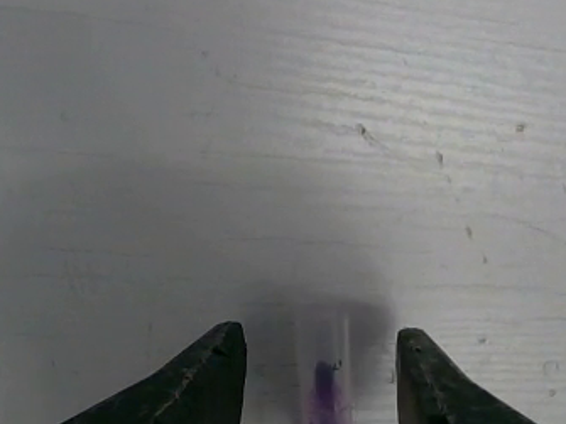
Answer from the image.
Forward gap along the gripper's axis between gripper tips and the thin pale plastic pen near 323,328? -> 0.6 centimeters
